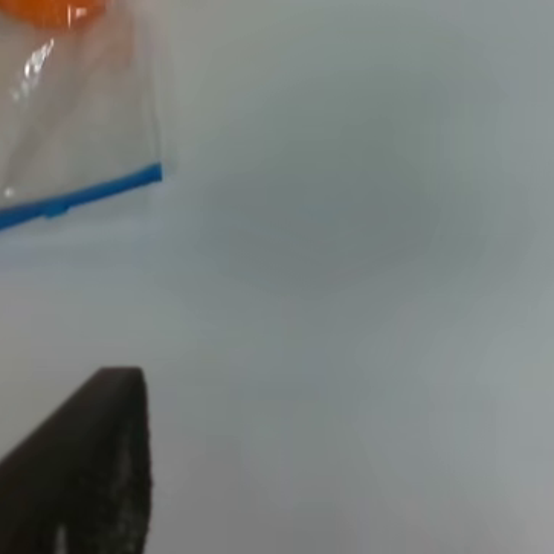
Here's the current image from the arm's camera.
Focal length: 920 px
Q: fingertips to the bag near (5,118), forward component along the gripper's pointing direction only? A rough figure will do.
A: Still 0.36 m.
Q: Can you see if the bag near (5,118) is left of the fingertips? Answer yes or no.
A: Yes
